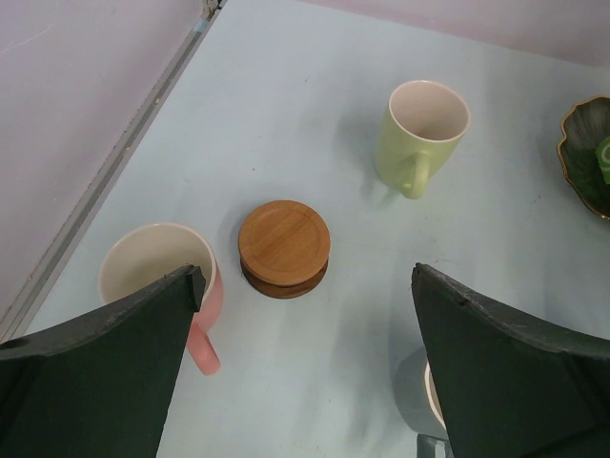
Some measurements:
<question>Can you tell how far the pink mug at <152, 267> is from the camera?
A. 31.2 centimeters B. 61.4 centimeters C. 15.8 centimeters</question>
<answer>A.</answer>
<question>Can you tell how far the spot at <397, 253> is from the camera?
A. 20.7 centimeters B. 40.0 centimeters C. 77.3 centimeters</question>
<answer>B.</answer>
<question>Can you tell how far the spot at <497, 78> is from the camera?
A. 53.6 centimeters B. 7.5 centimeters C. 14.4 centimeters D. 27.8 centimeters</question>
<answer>A.</answer>
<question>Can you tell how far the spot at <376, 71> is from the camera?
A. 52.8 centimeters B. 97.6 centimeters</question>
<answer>A.</answer>
